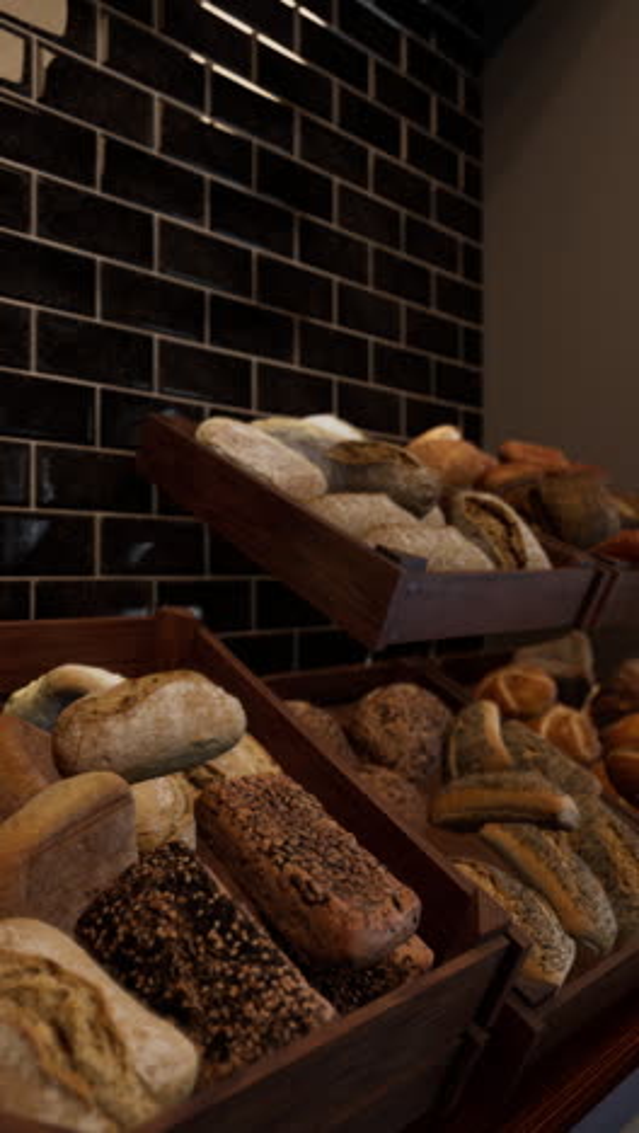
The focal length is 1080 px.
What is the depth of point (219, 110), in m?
1.765
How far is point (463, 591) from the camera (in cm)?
131.3
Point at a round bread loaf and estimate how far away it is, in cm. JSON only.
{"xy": [148, 727], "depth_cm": 100.8}
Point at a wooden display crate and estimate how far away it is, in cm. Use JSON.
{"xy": [357, 567], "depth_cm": 124.6}
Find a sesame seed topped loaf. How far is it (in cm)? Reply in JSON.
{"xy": [199, 962], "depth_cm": 85.3}
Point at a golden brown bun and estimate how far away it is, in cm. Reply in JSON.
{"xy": [519, 691], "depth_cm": 165.9}
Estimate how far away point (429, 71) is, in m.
2.197
